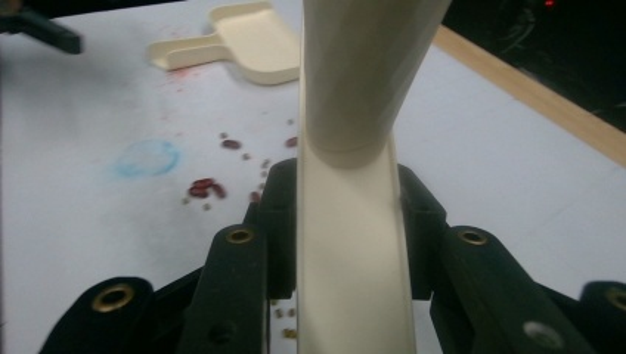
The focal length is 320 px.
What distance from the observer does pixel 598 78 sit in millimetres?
1395

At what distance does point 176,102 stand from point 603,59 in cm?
178.4

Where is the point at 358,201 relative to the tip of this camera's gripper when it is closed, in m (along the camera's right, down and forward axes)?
(0.003, 0.000, -0.026)

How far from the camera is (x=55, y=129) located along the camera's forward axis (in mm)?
288

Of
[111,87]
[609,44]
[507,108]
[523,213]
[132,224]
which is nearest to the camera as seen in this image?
[132,224]

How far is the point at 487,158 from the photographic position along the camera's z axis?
0.306m

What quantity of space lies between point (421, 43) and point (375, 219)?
0.141 feet

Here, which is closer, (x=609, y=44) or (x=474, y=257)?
(x=474, y=257)

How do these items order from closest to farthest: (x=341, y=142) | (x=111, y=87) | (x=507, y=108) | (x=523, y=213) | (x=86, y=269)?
1. (x=341, y=142)
2. (x=86, y=269)
3. (x=523, y=213)
4. (x=111, y=87)
5. (x=507, y=108)

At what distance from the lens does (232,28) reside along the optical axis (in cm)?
42.5

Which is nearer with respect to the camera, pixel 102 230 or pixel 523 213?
pixel 102 230

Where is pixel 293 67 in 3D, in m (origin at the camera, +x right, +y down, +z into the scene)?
(-0.021, -0.118, 0.344)

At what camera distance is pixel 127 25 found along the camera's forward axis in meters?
0.413

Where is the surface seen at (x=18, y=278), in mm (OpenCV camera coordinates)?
(-187, 65, 203)

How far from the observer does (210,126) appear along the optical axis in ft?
1.002

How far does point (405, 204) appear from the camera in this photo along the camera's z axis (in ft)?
0.278

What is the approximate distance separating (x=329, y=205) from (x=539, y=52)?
203.2 centimetres

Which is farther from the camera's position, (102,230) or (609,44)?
(609,44)

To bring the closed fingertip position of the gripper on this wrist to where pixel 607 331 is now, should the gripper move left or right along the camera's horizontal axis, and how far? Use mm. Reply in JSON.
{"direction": "right", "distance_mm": 41}

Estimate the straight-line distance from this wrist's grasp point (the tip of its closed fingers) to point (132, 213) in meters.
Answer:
0.192

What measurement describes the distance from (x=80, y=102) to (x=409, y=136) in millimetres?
326

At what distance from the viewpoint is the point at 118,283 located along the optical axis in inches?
2.40

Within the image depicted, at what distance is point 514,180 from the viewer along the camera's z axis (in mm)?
291

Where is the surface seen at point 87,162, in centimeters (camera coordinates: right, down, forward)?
(-18.8, -1.1, 26.6)

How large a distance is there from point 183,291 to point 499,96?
411 mm

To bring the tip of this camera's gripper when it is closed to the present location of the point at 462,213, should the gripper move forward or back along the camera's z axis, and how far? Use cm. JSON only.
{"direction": "forward", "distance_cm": 15.0}

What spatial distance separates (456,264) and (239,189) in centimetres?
21.4
